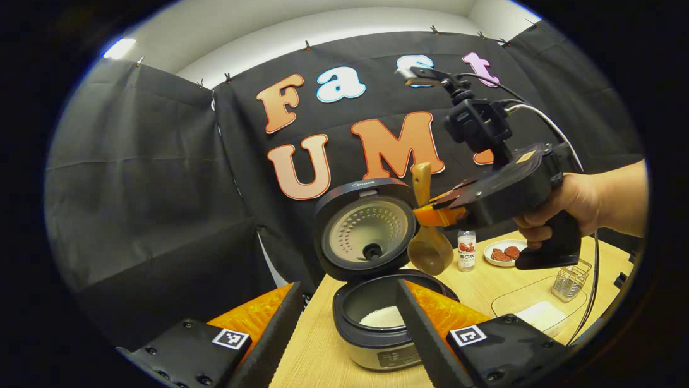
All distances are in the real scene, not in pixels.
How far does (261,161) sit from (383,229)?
0.805 meters

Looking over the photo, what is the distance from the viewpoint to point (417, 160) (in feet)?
2.519

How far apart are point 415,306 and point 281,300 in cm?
8.4

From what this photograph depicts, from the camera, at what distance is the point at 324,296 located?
1.998 feet

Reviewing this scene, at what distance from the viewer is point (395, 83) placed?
0.749 meters

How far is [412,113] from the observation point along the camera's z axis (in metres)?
0.747

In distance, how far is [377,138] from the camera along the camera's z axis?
0.792 meters

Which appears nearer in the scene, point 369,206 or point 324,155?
point 369,206

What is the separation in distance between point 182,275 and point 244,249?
39.4cm

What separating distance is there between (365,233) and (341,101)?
70.0 cm

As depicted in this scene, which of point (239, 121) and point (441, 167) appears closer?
point (441, 167)

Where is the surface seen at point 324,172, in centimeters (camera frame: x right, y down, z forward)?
(-8.8, -10.5, 87.3)

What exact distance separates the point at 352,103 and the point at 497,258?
0.905 metres

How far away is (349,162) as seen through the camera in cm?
83.7

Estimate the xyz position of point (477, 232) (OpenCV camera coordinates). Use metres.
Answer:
(0.581, 0.184, 0.726)

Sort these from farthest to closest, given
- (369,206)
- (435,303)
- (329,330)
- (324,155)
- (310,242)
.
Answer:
(310,242)
(324,155)
(329,330)
(369,206)
(435,303)

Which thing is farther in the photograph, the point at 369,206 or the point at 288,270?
the point at 288,270

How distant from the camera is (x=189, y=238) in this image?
0.603 meters

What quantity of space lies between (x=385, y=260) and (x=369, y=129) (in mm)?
603

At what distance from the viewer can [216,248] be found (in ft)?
2.353

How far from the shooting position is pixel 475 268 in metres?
0.543

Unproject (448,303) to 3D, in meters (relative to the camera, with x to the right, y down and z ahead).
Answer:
(0.064, 0.075, 0.094)

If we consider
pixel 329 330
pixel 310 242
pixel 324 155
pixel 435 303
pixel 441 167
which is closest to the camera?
pixel 435 303
